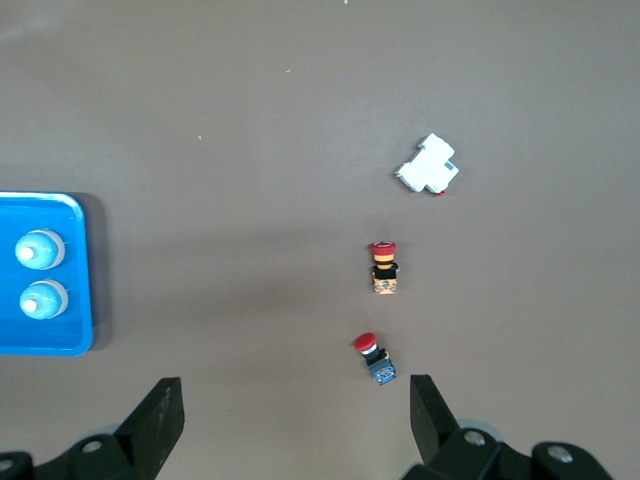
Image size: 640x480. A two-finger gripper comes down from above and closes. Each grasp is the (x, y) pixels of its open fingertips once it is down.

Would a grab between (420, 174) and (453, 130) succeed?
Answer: No

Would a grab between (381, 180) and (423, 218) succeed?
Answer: No

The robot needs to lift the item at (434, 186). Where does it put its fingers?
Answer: [[407, 151], [449, 187]]

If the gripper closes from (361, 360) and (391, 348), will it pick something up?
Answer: Yes

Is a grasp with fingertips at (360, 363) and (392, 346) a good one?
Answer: Yes

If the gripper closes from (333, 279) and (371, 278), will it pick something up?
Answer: No

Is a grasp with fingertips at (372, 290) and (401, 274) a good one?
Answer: Yes

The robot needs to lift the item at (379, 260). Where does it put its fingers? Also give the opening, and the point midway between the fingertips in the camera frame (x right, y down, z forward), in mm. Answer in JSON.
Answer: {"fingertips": [[365, 267], [403, 265]], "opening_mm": 59, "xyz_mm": [97, 39, 608]}

